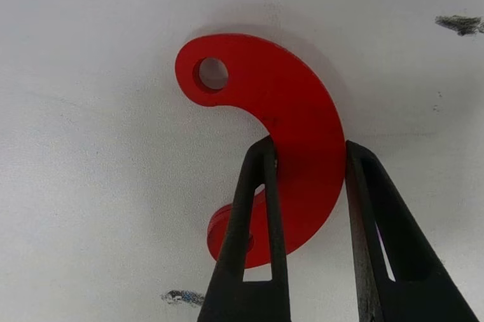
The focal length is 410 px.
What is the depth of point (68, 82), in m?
0.123
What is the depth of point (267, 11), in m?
0.117
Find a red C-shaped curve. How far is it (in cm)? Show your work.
Location: (283, 115)
Edge pixels: (218, 34), (331, 210)
Apparent size = sqrt((331 - 218)^2 + (210 - 34)^2) = 209 px
Real size: about 5.8 cm
Depth = focal length * real size / apparent size = 410 * 5.8 / 209 = 11.4 cm
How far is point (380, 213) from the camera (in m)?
0.102
